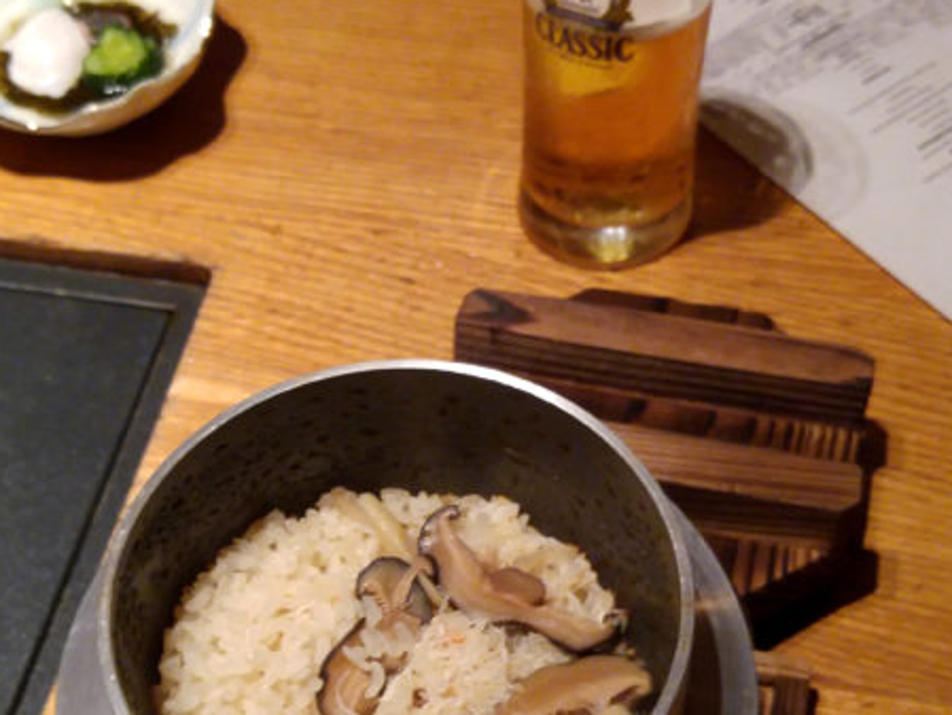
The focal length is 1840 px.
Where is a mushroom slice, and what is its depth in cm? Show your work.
Position in the image: (505, 588)
Edges: (418, 537), (601, 646)
Span in the image = √((601 − 418)² + (646 − 537)²) = 213 px
Actual span ≈ 5.3 cm
Depth = focal length × actual span / span in the image = 1840 × 5.3 / 213 = 45.8 cm
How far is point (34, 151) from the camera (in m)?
0.661
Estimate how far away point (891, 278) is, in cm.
59.9
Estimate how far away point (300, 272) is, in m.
0.617
